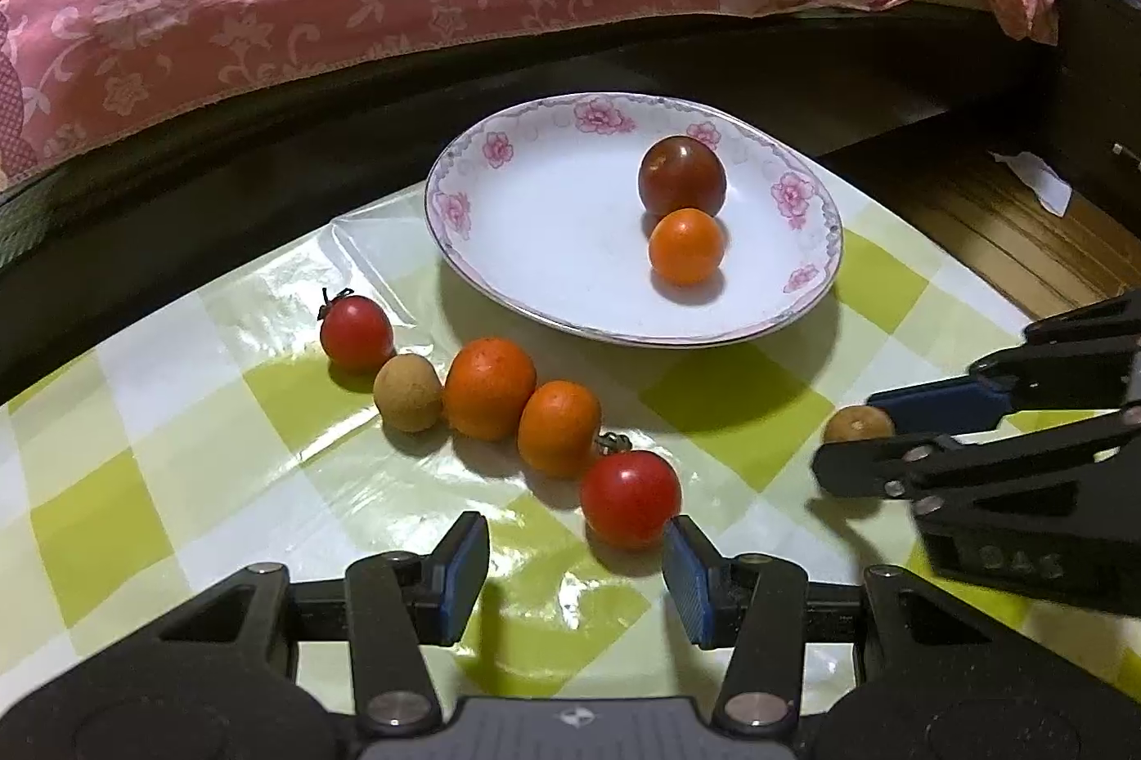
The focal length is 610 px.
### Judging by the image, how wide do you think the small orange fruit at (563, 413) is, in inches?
1.0

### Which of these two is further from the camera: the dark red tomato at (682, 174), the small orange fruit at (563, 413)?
dark red tomato

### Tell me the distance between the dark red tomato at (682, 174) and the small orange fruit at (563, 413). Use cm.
13.1

